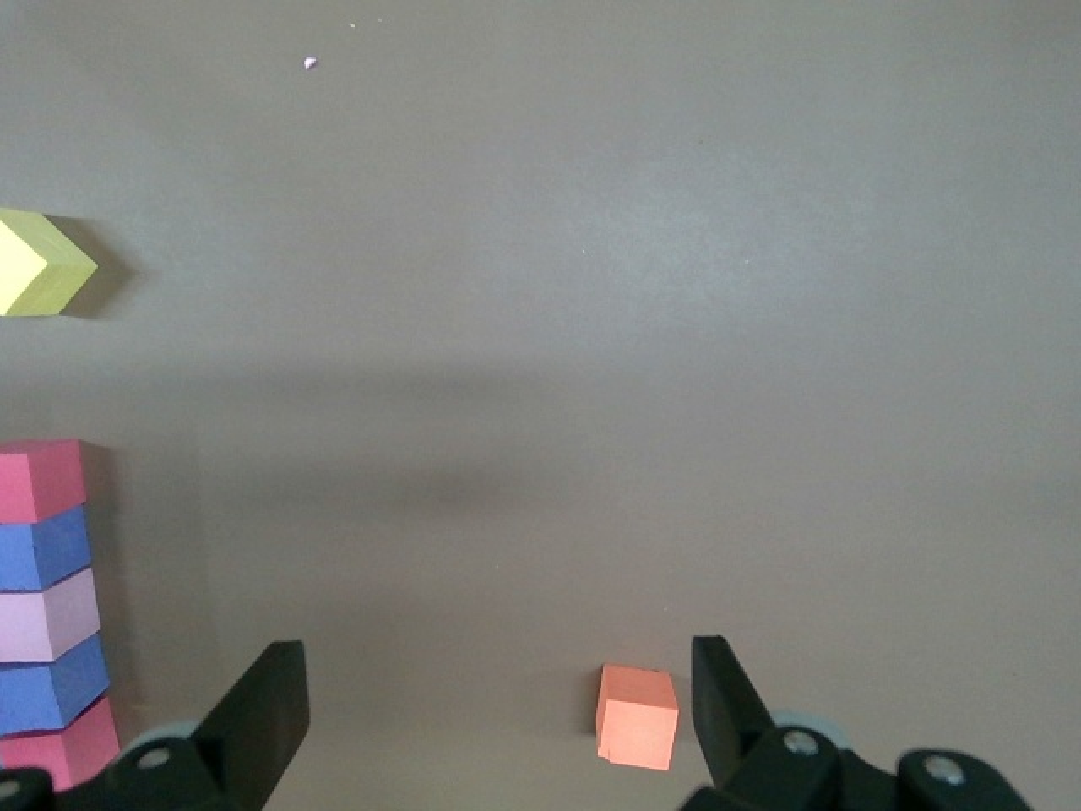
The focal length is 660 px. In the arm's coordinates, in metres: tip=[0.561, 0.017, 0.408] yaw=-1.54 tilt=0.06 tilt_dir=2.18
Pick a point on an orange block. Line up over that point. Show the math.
Orange block: at (635, 708)
Where the gripper would land: (551, 407)
Offset right in the picture: about 0.071 m
Offset up in the picture: about -0.251 m
Picture right, in the arm's axes = (cos(yaw), sin(yaw)) = (cos(-1.54), sin(-1.54)) = (0.031, -1.000)
Picture up, in the arm's axes = (-sin(yaw), cos(yaw)) = (1.000, 0.031)
Move = offset right * picture right + offset up * picture up = 0.071 * (0.031, -1.000) + (-0.251) * (1.000, 0.031) = (-0.249, -0.079) m
New position = tip + move = (0.561, 0.017) + (-0.249, -0.079) = (0.312, -0.062) m
Distance to move = sqrt((-0.249)^2 + (-0.079)^2) = 0.261 m
Lined up before moving (within 0.02 m)? 0.261 >= 0.02, so no
